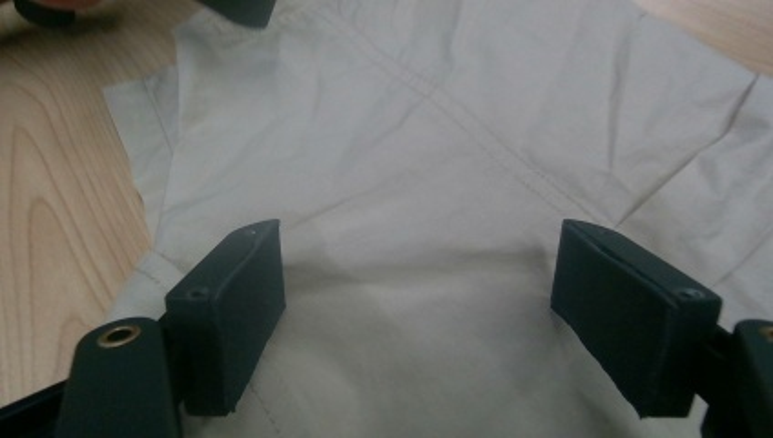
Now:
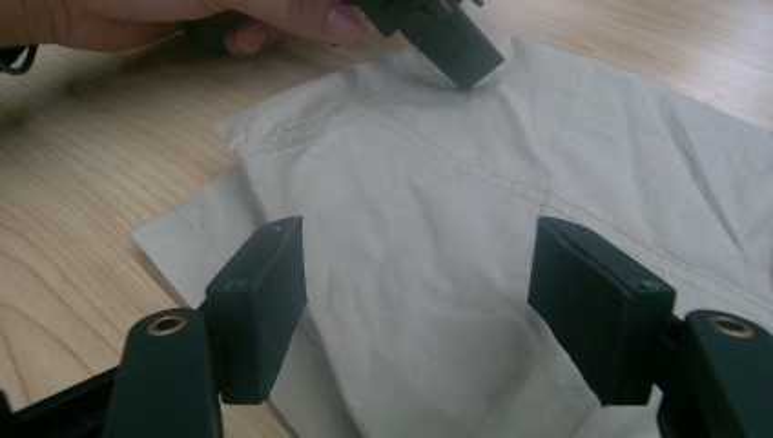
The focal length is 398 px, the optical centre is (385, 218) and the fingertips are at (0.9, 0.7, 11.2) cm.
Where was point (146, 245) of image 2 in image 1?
[114, 111]
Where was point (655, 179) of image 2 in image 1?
[564, 91]
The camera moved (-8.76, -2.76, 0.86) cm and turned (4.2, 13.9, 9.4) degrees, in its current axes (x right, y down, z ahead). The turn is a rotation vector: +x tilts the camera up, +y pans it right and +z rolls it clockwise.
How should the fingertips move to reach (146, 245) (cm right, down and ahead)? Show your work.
Match in image 1: (114, 111)
Lens distortion: small
Corrected for the turn = (114, 111) rotated by (-4.2, -13.9, -9.4) degrees = (-69, 185)
Disparity in x = -69 - 146 = -215 px
Pixels from centre = -69 - 385 = -454 px
Depth = (focal length * move right - pixels from centre * move ahead) / disparity = (398 * (-8.76) - (-454) * 0.86) / (-215) = (-3486.48 - (-390.44)) / (-215) = -3096.04 / (-215) = 14.4 cm
Right of the camera = (x - centre x) * depth / focal length = (146 - 385) * 14.4 / 398 = -8.6 cm
Down from the camera = (y - centre y) * depth / focal length = (245 - 218) * 14.4 / 398 = 1.0 cm
Offset = (right, down, depth) - fingertips = (-8.6, 1.0, 14.4) - (0.9, 0.7, 11.2) = (-9.5, 0.3, 3.2) cm
Would closing now pinch that exact spot? no
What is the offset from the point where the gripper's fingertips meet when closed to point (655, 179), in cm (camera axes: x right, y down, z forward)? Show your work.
Match in image 1: (564, 91)
Lens distortion: small
Corrected for the turn = (564, 91) rotated by (-4.2, -13.9, -9.4) degrees = (437, 112)
Disparity in x = 437 - 655 = -218 px
Pixels from centre = 437 - 385 = 52 px
Depth = (focal length * move right - pixels from centre * move ahead) / disparity = (398 * (-8.76) - 52 * 0.86) / (-218) = (-3486.48 - 44.72) / (-218) = -3531.2 / (-218) = 16.2 cm
Right of the camera = (x - centre x) * depth / focal length = (655 - 385) * 16.2 / 398 = 11.0 cm
Down from the camera = (y - centre y) * depth / focal length = (179 - 218) * 16.2 / 398 = -1.6 cm
Offset = (right, down, depth) - fingertips = (11.0, -1.6, 16.2) - (0.9, 0.7, 11.2) = (10.1, -2.3, 5.0) cm
Would closing now pinch that exact spot? no
